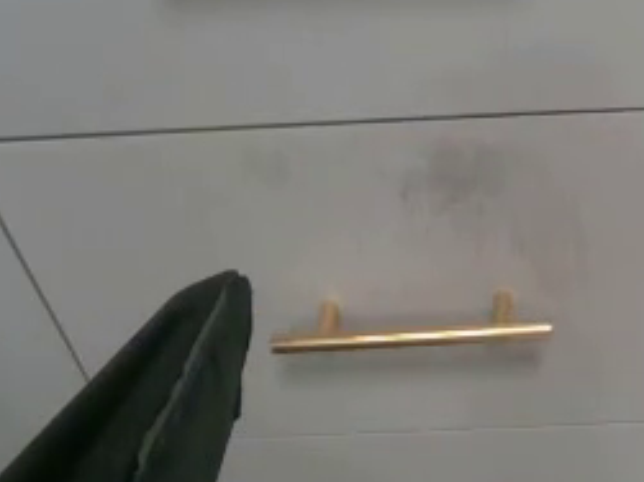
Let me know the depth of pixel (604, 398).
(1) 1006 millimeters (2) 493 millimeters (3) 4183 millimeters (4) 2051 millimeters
2
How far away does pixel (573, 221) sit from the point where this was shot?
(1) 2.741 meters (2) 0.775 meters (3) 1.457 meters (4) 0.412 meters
4
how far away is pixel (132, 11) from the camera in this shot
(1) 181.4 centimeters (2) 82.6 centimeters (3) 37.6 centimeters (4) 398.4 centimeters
3
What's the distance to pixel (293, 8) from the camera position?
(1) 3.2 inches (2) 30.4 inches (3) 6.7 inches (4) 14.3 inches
4
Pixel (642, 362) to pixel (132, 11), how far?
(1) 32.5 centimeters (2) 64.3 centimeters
1
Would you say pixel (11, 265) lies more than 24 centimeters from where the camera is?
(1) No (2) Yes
2
